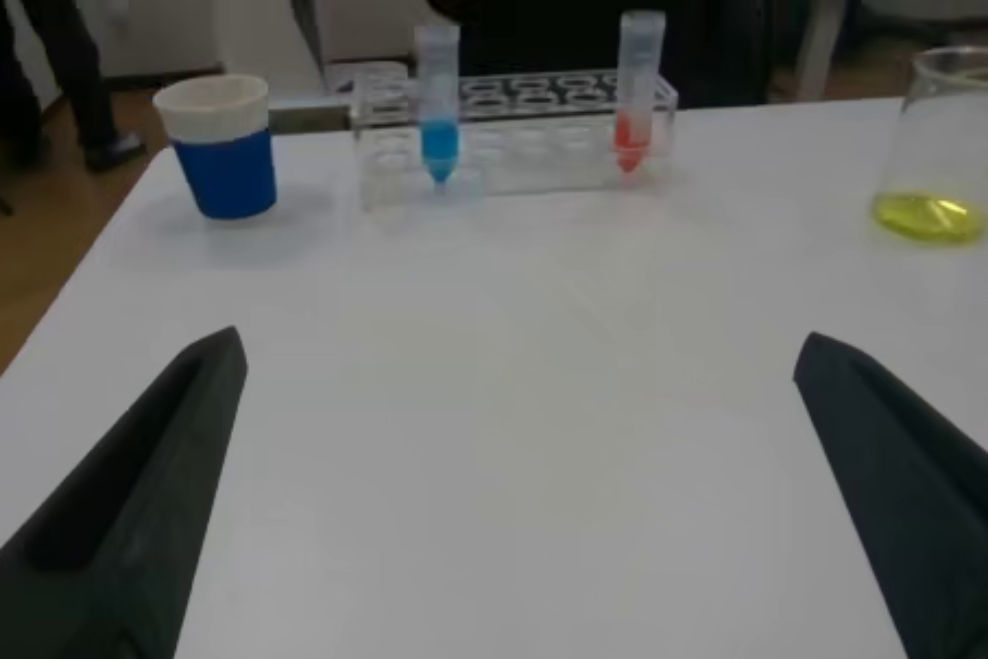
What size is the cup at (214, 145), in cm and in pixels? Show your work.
Physical size: about 10.6 cm
Edges: (208, 76), (221, 220)
Apparent size = sqrt((221 - 208)^2 + (220 - 76)^2) = 145 px
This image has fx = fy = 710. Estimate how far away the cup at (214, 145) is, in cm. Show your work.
Distance from the camera = focal length * physical size / apparent size = 710 * 10.6 / 145 = 51.9 cm
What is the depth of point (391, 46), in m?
3.244
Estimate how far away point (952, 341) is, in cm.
39.2
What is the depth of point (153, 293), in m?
0.458
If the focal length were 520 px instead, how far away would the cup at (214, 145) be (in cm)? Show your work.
Distance from the camera = focal length * physical size / apparent size = 520 * 10.6 / 145 = 38.0 cm
